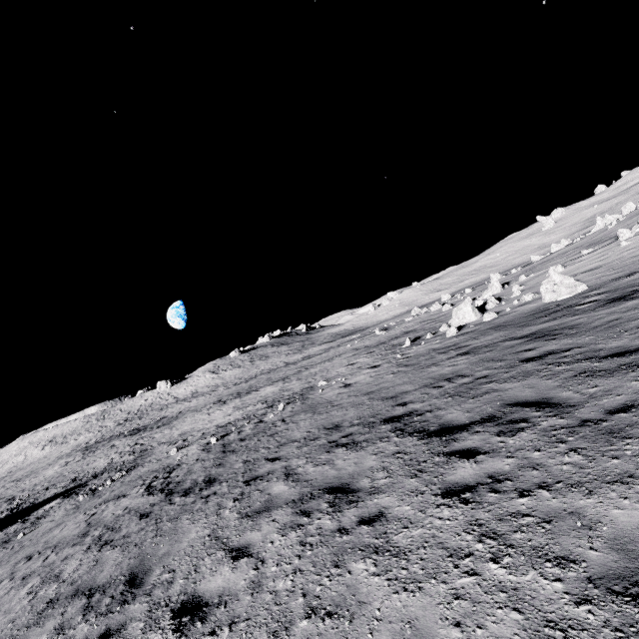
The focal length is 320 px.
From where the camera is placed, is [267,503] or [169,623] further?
[267,503]

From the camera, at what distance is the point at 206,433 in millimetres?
20547

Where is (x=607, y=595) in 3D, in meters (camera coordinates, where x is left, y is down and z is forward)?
(-2.27, 2.18, 2.52)

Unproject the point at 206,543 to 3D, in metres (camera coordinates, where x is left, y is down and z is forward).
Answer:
(2.16, 4.28, 6.10)

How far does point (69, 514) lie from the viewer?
14.6 metres

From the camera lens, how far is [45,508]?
19.0 m

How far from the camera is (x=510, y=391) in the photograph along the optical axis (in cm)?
716

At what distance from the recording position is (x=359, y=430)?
28.8 ft

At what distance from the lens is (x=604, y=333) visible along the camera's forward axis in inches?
325

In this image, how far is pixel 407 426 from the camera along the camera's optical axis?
7641 millimetres

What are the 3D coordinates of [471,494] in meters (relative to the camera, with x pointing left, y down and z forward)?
(-2.07, 2.38, 4.34)

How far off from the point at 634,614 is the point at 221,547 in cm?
563

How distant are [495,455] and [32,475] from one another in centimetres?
5328

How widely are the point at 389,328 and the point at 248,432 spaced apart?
2872 centimetres

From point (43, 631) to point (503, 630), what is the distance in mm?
7384

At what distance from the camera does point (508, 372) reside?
27.6ft

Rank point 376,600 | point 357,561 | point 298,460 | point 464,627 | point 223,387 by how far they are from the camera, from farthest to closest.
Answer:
point 223,387
point 298,460
point 357,561
point 376,600
point 464,627

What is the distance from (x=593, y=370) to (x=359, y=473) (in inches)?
203

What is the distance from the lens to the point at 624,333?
7711mm

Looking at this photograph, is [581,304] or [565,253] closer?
[581,304]

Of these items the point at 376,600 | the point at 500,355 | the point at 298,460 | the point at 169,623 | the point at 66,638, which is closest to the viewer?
the point at 376,600

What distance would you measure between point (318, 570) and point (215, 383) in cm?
6943
